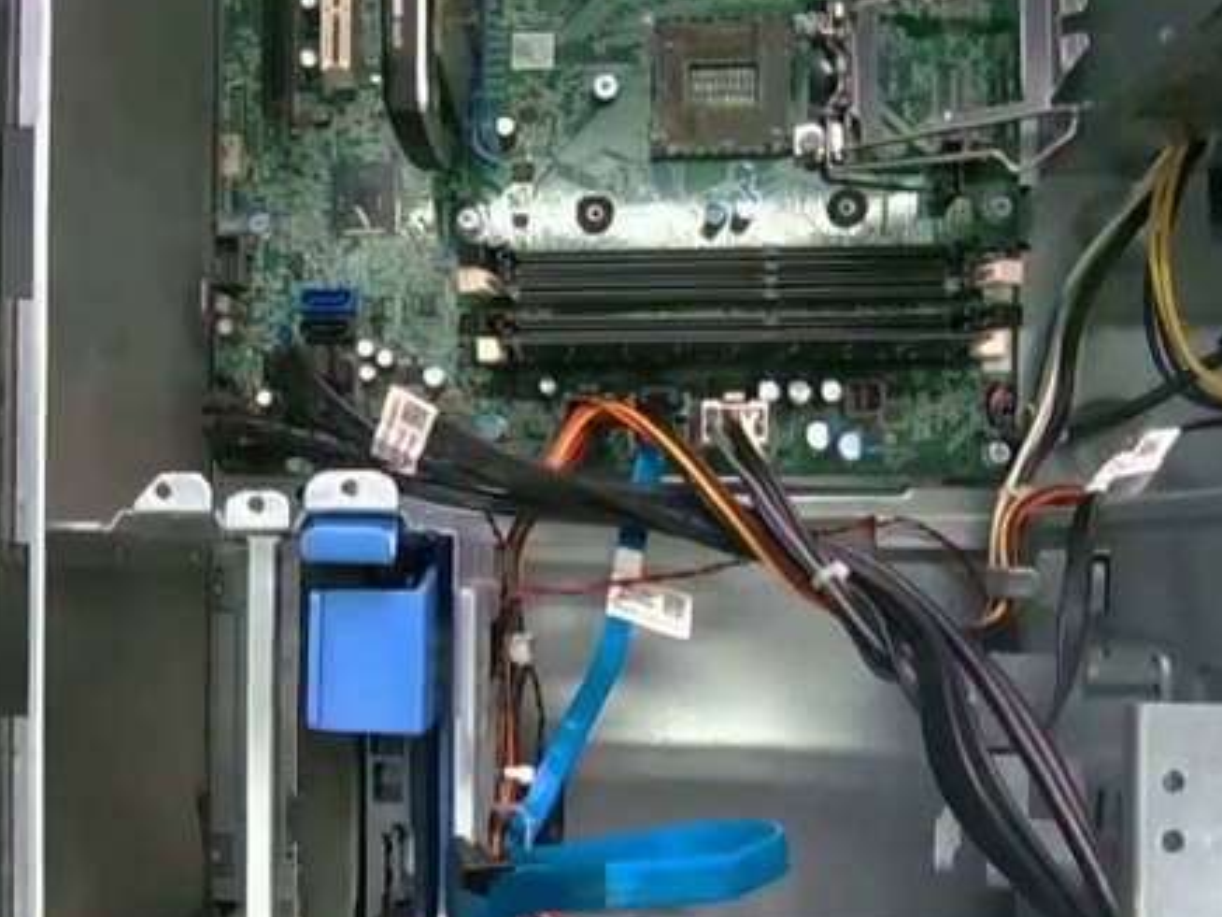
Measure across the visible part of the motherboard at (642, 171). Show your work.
Real size ≈ 24.6 cm
Opposite edges: (221, 160), (1025, 181)
Size in the image = √((1025 − 221)² + (181 − 160)²) = 804 px
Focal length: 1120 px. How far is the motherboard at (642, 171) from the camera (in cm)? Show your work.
Depth = focal length × real size ÷ size in the image = 1120 × 24.6 ÷ 804 = 34.3 cm
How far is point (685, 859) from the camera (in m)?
0.181
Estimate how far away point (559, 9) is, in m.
0.346
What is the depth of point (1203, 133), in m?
0.306
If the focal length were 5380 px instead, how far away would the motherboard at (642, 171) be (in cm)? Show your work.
Depth = focal length × real size ÷ size in the image = 5380 × 24.6 ÷ 804 = 164.6 cm
